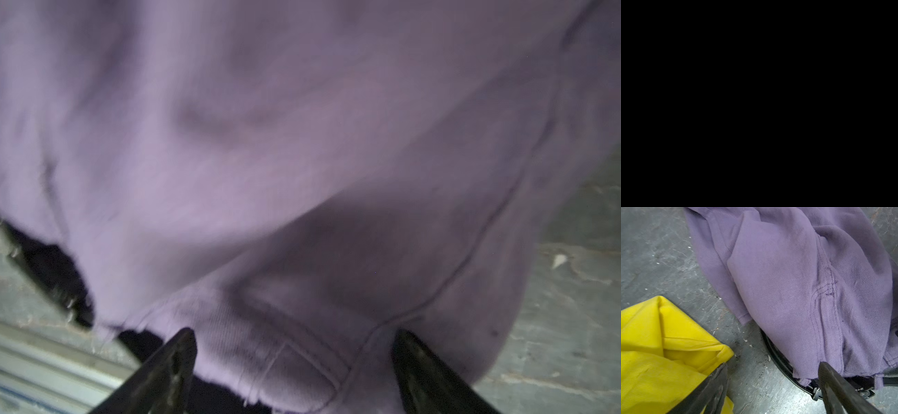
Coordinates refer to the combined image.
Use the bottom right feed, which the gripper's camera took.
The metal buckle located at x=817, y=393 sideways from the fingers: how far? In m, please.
0.062 m to the right
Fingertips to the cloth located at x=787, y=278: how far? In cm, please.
10.9 cm
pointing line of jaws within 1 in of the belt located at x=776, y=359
no
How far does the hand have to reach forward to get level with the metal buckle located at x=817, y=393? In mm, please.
32 mm
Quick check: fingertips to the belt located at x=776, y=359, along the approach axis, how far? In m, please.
0.068 m
